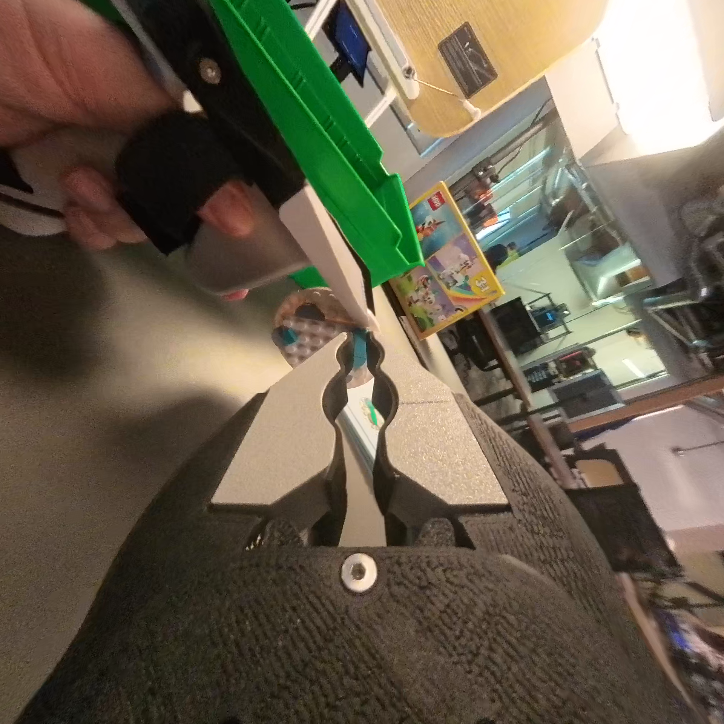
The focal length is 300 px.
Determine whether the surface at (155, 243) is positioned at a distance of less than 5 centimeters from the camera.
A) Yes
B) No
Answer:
B
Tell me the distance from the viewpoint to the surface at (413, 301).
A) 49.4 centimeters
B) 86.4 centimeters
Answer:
A
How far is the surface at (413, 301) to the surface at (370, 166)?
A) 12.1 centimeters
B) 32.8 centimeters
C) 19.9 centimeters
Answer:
C
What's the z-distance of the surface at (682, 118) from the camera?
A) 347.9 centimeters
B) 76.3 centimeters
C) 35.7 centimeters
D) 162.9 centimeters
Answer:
C
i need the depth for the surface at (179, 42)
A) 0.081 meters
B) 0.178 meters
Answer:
A
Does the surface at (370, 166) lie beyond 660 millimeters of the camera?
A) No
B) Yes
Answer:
A
